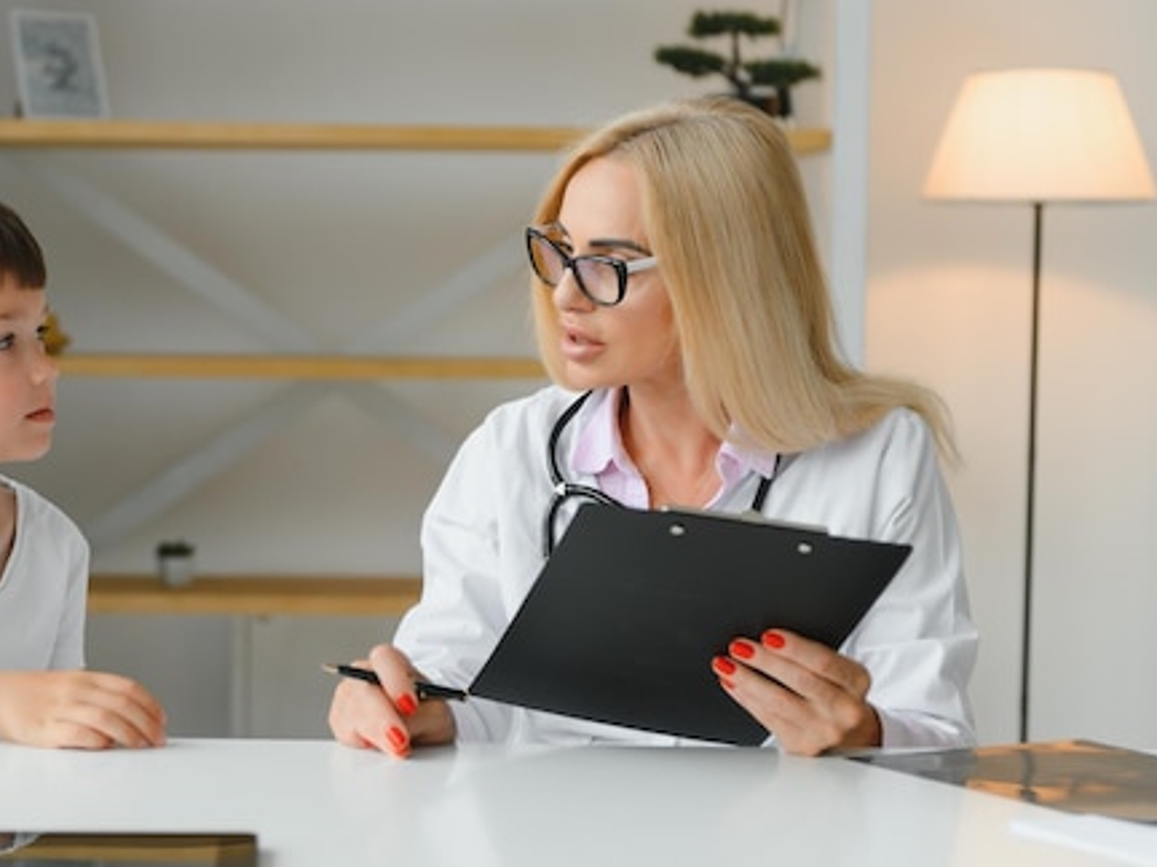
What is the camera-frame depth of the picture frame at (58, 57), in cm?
362.3
